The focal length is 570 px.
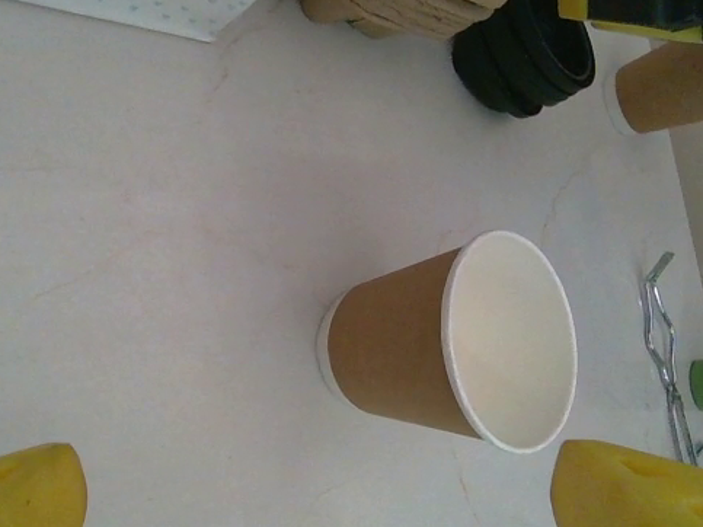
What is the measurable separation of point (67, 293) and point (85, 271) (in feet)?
0.035

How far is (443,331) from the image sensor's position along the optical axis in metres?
0.206

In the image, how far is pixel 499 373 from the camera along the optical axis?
271 millimetres

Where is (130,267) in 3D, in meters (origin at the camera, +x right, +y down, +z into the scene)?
(-0.089, 0.001, 0.224)

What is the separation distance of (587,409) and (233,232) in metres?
0.313

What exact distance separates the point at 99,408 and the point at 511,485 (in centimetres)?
26.0

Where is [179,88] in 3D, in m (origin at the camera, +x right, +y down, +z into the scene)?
(-0.078, -0.079, 0.252)

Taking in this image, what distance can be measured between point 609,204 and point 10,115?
0.470 metres

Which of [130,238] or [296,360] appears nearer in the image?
[130,238]

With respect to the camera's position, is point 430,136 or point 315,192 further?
point 430,136

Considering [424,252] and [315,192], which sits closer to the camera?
[315,192]

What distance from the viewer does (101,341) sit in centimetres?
21.2

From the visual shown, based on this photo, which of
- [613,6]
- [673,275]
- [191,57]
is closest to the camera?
[191,57]

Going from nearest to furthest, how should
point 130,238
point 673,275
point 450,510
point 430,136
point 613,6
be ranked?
point 130,238, point 613,6, point 450,510, point 430,136, point 673,275

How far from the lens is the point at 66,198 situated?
0.693 feet

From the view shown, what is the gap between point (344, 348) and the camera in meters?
0.262

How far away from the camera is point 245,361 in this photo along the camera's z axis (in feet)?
0.826

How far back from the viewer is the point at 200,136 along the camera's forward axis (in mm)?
255

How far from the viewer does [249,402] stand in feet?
0.821

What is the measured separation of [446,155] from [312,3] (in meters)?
0.129

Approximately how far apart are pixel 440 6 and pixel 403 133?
0.088 m

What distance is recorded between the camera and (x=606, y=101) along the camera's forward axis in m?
0.545

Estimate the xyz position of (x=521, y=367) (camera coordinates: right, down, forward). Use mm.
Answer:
(77, 47, 267)
